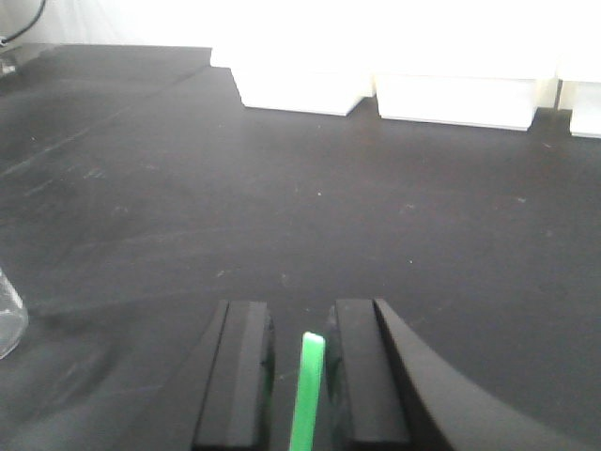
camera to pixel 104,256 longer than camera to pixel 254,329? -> yes
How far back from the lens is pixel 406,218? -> 12.3 in
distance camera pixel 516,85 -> 13.5 in
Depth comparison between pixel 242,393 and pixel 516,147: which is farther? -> pixel 516,147
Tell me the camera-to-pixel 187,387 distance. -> 3.1 in
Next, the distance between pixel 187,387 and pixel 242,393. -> 0.4 in
